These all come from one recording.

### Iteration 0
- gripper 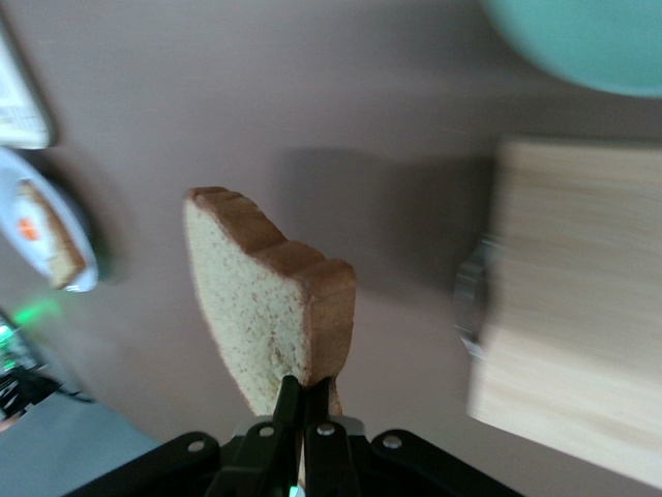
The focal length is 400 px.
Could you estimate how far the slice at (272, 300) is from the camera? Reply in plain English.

I'd say 14.8 centimeters.

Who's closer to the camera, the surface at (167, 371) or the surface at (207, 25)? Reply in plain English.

The surface at (207, 25).

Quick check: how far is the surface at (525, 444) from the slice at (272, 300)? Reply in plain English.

About 30.2 centimeters.

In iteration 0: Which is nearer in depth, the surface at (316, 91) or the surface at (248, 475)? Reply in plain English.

The surface at (248, 475) sits closer.

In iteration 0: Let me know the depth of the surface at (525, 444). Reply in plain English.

Close to 33.6 centimeters.


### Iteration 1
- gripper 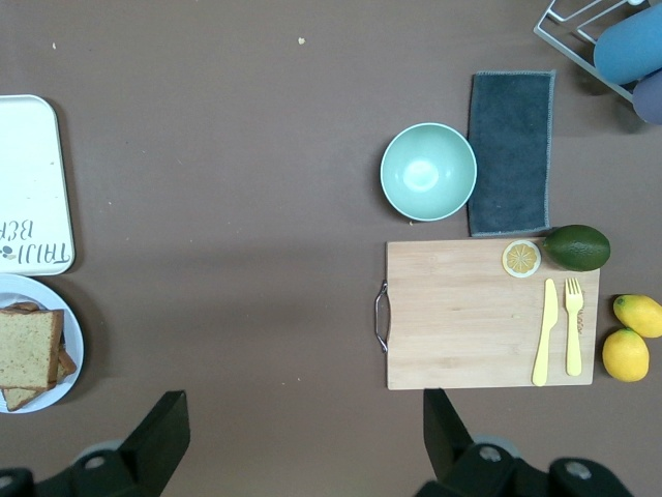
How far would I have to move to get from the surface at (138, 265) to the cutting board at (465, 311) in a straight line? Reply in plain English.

Roughly 51.3 centimeters.


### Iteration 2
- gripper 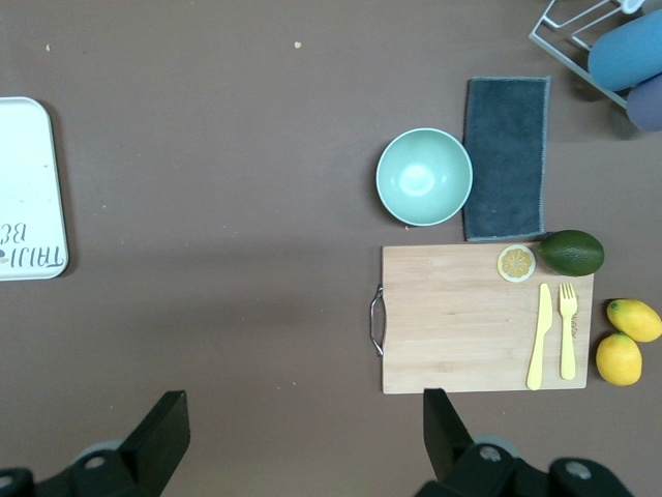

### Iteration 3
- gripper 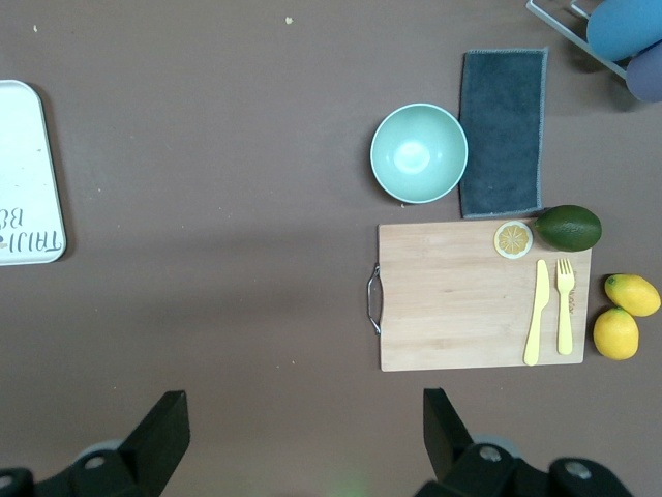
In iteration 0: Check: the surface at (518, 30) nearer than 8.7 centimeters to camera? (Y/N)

N.

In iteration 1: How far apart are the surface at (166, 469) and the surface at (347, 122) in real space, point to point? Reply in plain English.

About 53.6 centimeters.

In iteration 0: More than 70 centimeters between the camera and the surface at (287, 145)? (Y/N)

N.

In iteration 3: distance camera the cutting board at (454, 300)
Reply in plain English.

62.5 centimeters or so.

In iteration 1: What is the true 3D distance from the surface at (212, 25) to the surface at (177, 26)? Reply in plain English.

About 5.1 centimeters, straight-line.

